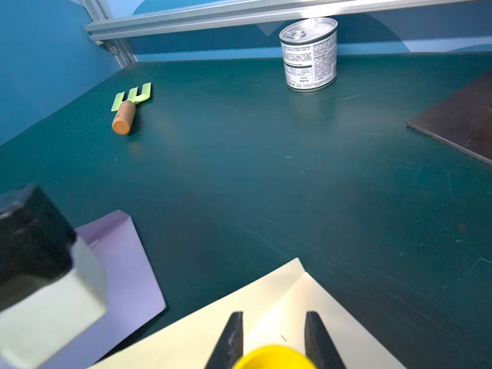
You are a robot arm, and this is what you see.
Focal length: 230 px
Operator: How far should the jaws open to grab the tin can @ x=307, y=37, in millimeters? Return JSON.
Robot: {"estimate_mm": 74}
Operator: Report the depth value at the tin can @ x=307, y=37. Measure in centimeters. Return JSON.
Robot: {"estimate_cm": 31.9}
